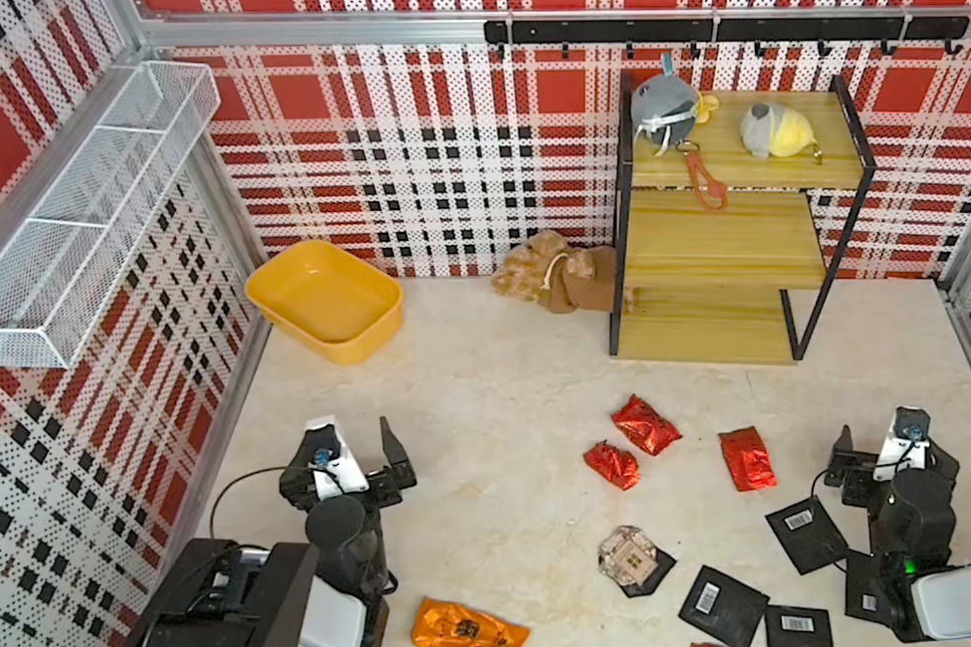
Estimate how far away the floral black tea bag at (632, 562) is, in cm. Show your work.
True size ≈ 8.9 cm
Edges: (604, 538), (660, 585)
Apparent size = sqrt((660 - 604)^2 + (585 - 538)^2) = 73 px
Focal length ≈ 730 px
Depth = focal length * true size / apparent size = 730 * 8.9 / 73 = 89.0 cm
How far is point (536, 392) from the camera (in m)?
1.093
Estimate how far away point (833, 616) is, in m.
0.885
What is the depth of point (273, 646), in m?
0.479
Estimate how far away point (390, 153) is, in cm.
110.3
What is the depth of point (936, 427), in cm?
107.6
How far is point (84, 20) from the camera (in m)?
0.844
